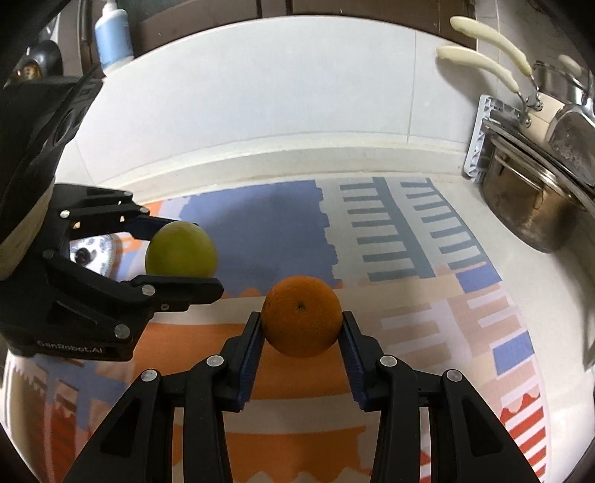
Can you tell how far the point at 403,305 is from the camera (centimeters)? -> Looks like 16.9 cm.
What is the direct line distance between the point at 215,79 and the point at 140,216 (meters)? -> Around 0.231 m.
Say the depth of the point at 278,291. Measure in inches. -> Somewhere near 4.0 in.
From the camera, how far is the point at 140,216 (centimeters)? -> The point at 140,216 sits about 12.9 cm away.
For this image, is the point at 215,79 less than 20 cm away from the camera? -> no
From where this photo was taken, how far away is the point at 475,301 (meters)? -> Maybe 0.158 m.
